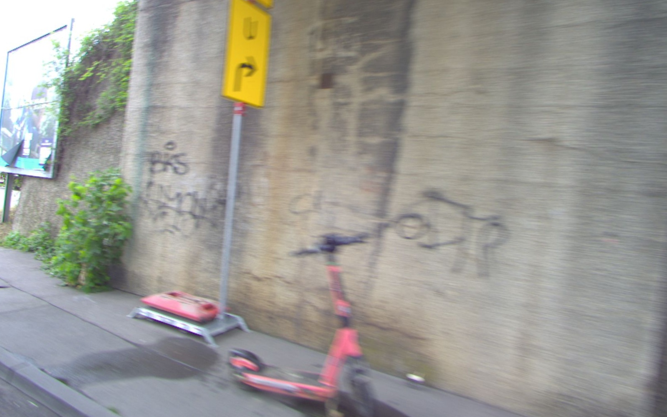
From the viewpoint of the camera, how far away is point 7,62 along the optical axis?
31.0ft

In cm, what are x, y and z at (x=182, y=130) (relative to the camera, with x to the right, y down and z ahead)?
(-182, -91, 492)

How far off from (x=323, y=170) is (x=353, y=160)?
0.34m

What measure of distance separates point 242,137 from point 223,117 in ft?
1.15

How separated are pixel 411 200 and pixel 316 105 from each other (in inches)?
53.0

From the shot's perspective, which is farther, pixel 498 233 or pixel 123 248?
pixel 123 248

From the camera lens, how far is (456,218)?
3490mm

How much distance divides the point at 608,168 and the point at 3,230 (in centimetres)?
1064

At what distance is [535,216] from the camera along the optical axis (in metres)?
3.22

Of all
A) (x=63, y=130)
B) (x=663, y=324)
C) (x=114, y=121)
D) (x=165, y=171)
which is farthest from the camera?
(x=63, y=130)

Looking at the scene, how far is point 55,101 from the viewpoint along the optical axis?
6825 millimetres

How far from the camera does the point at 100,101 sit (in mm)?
6786

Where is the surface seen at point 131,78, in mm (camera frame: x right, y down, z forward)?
(-2672, -1659, 5377)

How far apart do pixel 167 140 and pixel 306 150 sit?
200cm

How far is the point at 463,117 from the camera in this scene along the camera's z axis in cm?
350

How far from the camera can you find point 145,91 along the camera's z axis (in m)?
5.22

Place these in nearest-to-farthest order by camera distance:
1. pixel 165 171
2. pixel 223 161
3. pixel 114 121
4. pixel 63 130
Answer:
1. pixel 223 161
2. pixel 165 171
3. pixel 114 121
4. pixel 63 130

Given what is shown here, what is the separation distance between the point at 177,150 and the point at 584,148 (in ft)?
13.7

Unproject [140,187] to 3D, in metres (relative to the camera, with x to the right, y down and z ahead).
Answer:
(-2.49, -0.27, 5.20)

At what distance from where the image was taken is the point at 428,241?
3543 mm

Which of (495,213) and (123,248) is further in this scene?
(123,248)

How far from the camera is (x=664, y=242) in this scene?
114 inches

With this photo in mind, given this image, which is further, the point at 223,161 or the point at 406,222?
the point at 223,161
